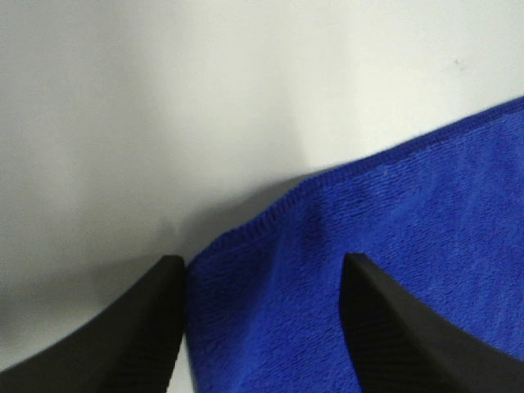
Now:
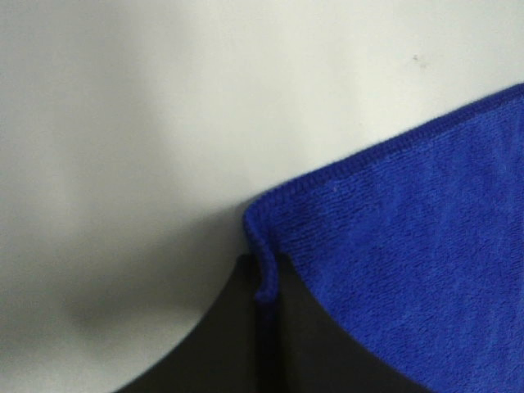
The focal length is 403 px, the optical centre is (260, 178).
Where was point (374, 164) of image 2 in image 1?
[417, 153]
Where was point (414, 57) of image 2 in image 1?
[455, 61]
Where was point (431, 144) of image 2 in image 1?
[464, 138]
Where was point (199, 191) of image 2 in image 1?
[274, 166]
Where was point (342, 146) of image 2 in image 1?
[390, 136]
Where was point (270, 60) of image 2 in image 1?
[338, 59]
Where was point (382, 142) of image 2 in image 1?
[423, 134]
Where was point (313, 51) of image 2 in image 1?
[373, 52]
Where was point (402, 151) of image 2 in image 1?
[441, 142]
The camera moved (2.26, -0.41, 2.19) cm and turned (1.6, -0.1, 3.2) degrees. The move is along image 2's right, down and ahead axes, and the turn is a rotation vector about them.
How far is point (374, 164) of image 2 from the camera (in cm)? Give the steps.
Same point in image 1: (417, 153)
Lens distortion: small
With the camera's turn undone = (417, 153) rotated by (-1.6, 0.1, -3.2) degrees = (416, 156)
Shift in x = 416 − 374 = 42 px
Pixels from centre = 416 − 260 = 156 px
Depth = (focal length × move right − pixels from centre × move ahead) ÷ shift = (403 × 2.26 − 156 × 2.19) ÷ 42 = (910.78 − 341.64) ÷ 42 = 569.14 ÷ 42 = 13.6 cm
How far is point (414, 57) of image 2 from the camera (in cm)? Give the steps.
Same point in image 1: (455, 61)
Lens distortion: small
With the camera's turn undone = (455, 61) rotated by (-1.6, 0.1, -3.2) degrees = (448, 62)
Shift in x = 448 − 414 = 34 px
Pixels from centre = 448 − 260 = 188 px
Depth = (focal length × move right − pixels from centre × move ahead) ÷ shift = (403 × 2.26 − 188 × 2.19) ÷ 34 = (910.78 − 411.72) ÷ 34 = 499.06 ÷ 34 = 14.7 cm
